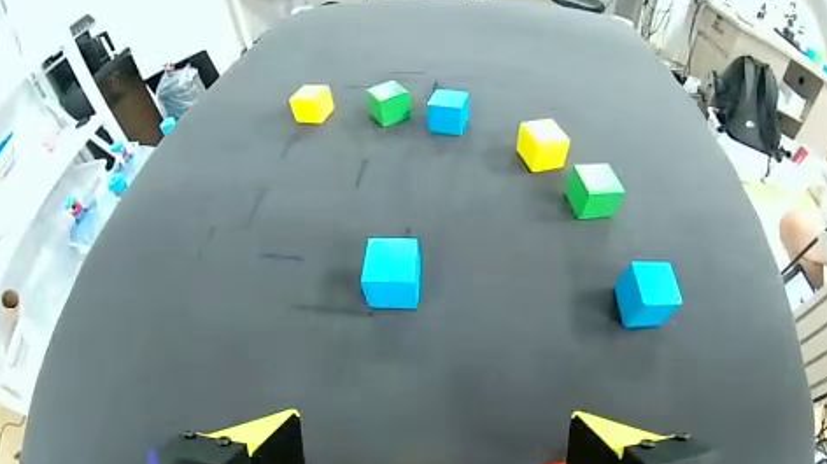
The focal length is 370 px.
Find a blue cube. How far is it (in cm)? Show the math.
Location: (391, 261)
Edge pixels: (390, 239), (390, 309)
Size in the image = 309 - 239 = 70 px
Real size ≈ 4.1 cm
Depth = focal length * real size / size in the image = 370 * 4.1 / 70 = 21.7 cm
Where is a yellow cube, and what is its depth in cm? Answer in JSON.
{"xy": [544, 144], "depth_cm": 25.5}
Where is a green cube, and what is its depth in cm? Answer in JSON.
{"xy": [594, 191], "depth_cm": 22.9}
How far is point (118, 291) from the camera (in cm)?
23.6
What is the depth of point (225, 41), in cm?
200.3
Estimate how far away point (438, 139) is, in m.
0.305
